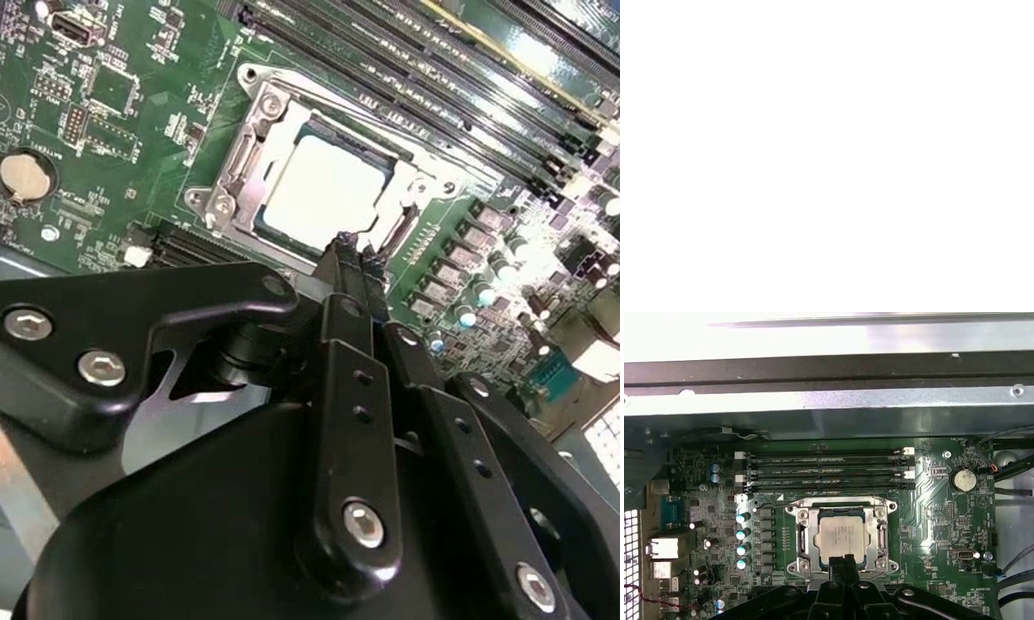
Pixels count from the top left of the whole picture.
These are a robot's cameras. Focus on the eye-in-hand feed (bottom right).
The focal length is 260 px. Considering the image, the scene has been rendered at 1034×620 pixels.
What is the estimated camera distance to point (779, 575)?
0.23m

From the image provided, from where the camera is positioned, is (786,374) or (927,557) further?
(927,557)

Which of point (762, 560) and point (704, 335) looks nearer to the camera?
point (762, 560)

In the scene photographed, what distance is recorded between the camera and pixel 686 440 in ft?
0.68

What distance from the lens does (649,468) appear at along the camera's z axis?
18.1cm

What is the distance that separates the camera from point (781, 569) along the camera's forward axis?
9.26 inches

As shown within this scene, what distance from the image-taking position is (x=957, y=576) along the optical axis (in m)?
0.23

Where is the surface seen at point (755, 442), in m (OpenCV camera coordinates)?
(-0.067, -0.025, 0.236)

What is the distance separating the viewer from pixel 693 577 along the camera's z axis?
0.23 metres

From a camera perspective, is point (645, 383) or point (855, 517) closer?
point (645, 383)

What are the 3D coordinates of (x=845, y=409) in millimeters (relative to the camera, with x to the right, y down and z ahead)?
(6, -21, 90)

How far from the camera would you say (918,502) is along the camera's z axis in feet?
0.77

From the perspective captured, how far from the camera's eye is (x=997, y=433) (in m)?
0.20

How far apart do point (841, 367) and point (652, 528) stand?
8.57 inches

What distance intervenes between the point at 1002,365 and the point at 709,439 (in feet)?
0.70

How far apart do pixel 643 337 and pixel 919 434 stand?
0.29 metres

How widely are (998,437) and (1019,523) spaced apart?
0.09 metres
